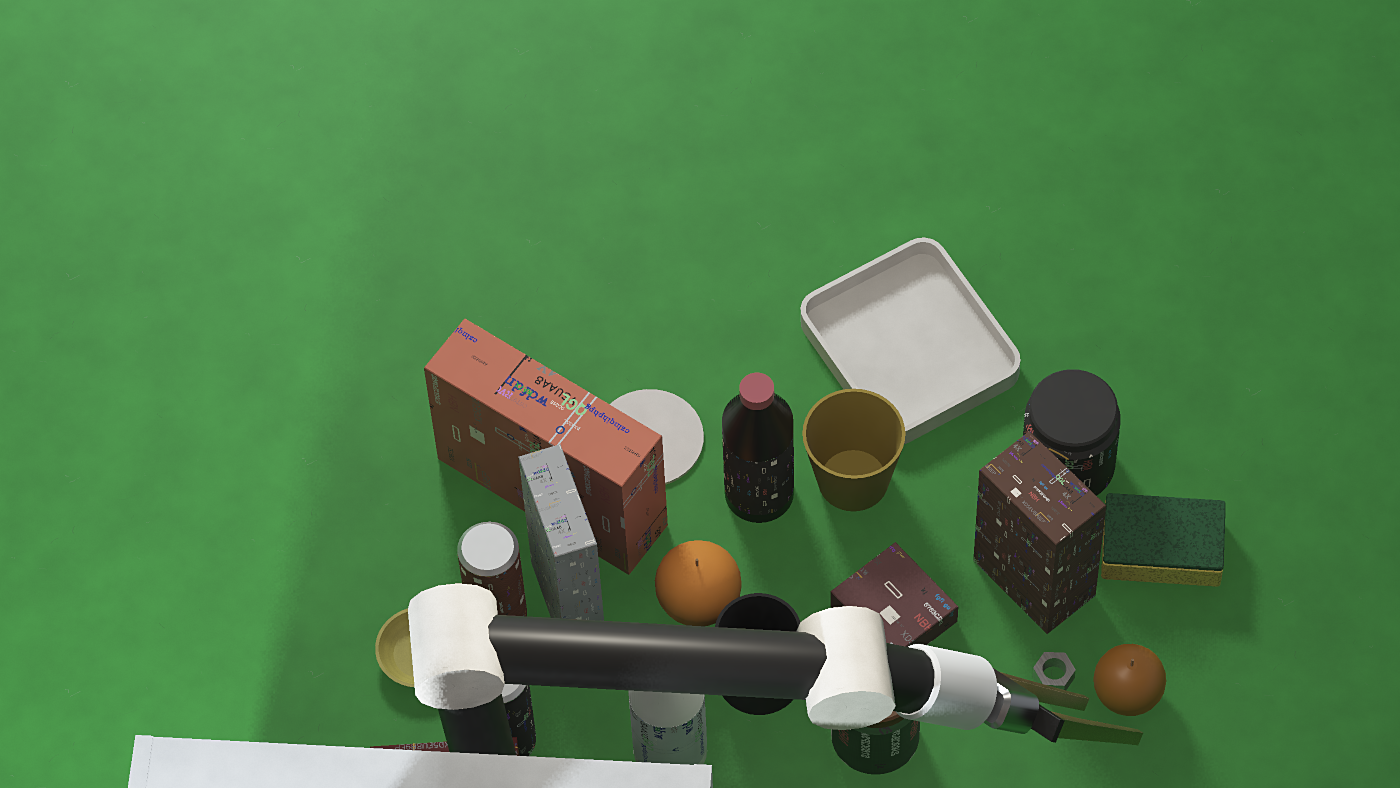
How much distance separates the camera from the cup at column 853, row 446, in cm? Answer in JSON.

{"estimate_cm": 398}

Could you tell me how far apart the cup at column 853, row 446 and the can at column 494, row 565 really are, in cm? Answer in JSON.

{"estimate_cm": 38}

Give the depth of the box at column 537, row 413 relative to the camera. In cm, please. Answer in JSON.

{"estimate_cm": 383}

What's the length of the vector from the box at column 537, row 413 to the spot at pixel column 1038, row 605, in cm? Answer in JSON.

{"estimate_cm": 47}

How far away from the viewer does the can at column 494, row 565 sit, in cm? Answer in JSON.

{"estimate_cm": 379}

